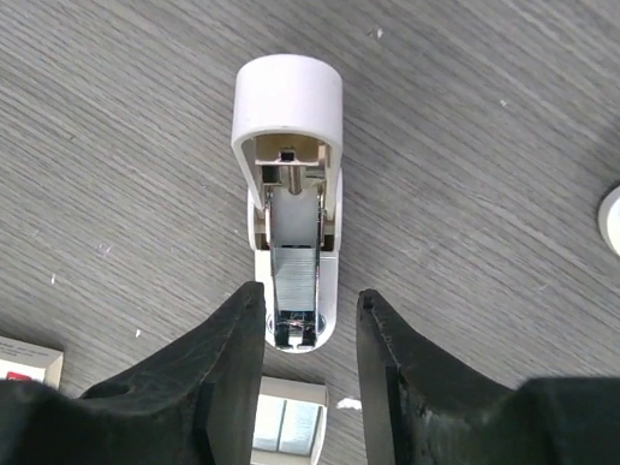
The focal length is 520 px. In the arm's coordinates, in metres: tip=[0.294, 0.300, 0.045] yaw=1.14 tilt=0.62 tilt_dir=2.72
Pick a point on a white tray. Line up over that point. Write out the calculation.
White tray: pixel (291, 424)
Going straight down, the gripper lands at: (309, 283)
Gap right in the picture ≈ -0.007 m
Gap up in the picture ≈ -0.061 m
Picture right, in the arm's axes = (cos(yaw), sin(yaw)) = (cos(1.14), sin(1.14)) = (0.418, 0.909)
Picture up, in the arm's axes = (-sin(yaw), cos(yaw)) = (-0.909, 0.418)
Move = gap right × picture right + gap up × picture up = -0.007 × (0.418, 0.909) + (-0.061) × (-0.909, 0.418) = (0.053, -0.032) m
Goal = tip + move = (0.294, 0.300) + (0.053, -0.032) = (0.347, 0.268) m
Distance to move = √(0.053² + (-0.032)²) = 0.062 m
Lined up before moving (within 0.02 m)? 0.062 ≥ 0.02, so no
